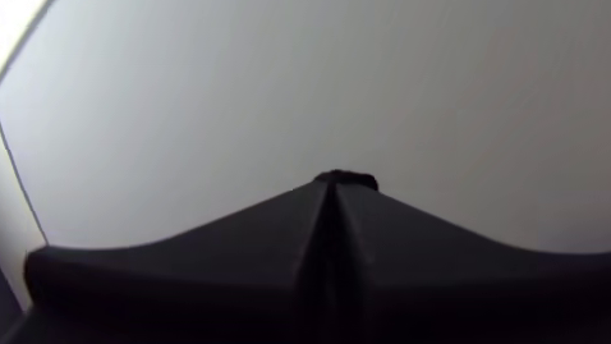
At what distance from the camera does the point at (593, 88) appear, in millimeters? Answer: Maybe 564 millimeters.
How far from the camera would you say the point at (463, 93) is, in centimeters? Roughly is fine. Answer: Around 65 centimeters.
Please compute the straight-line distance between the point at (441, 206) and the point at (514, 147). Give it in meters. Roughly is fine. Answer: It's about 0.16 meters.
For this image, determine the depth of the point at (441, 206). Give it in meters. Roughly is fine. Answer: Looks like 0.71 meters.
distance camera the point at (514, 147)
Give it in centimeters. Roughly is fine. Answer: 64 centimeters or so.
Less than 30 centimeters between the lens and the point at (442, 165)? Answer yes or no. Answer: no
